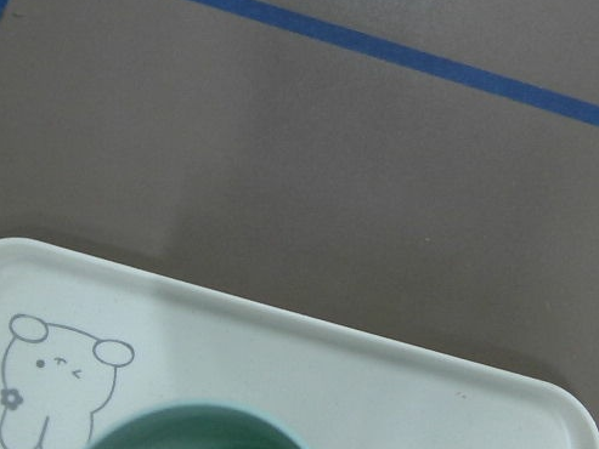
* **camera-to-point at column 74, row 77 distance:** 10.7 inches.
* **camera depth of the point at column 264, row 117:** 10.8 inches.
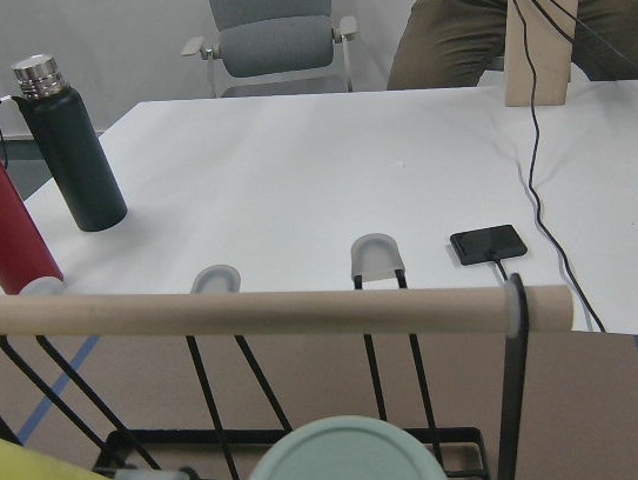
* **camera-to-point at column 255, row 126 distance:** 38.2 inches.
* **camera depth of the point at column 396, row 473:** 5.6 inches.
